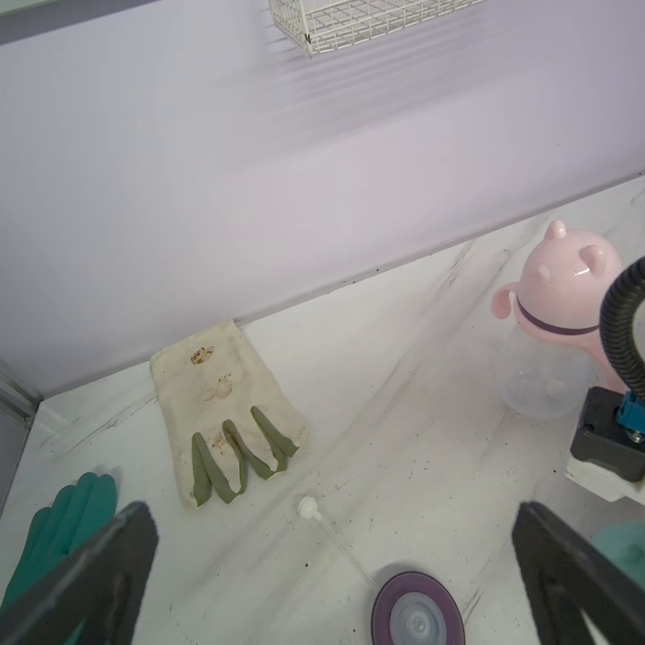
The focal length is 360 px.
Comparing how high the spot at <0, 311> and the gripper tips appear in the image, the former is higher.
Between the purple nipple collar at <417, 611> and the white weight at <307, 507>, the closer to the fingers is the purple nipple collar.
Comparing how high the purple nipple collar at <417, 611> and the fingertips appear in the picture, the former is lower.
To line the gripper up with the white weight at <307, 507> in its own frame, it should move 3.1 cm to the left and 21.4 cm down.
